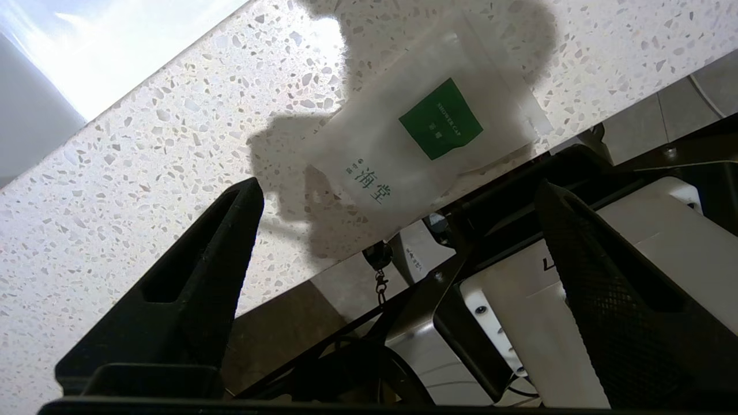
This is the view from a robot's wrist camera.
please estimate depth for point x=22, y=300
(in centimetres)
~22.2 centimetres.
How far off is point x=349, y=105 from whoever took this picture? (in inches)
~6.9 inches.
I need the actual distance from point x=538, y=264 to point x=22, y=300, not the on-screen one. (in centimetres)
~35.9 centimetres.
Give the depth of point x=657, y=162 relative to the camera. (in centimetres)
~31.9 centimetres.
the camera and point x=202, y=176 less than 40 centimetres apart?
Yes.
